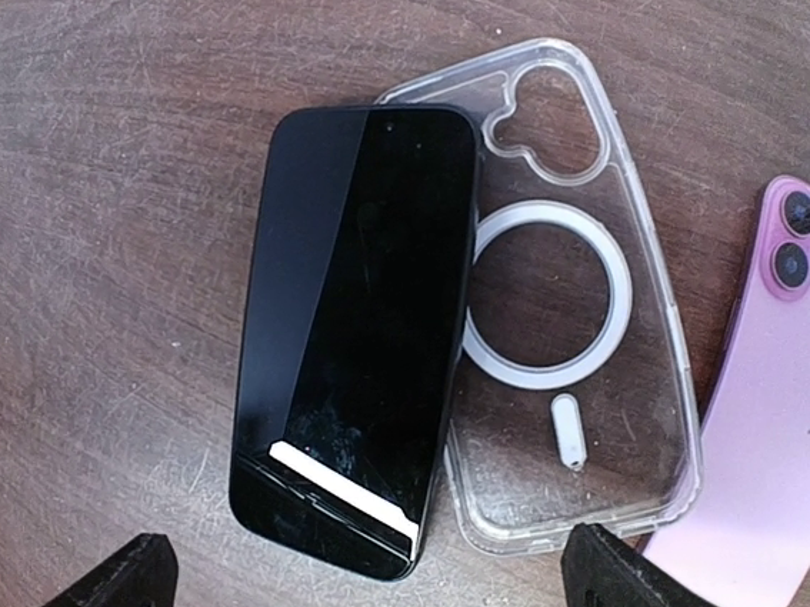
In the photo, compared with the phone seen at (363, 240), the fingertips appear lower.
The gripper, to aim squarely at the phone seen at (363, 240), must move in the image up.
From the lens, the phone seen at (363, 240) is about 13.9 centimetres away.
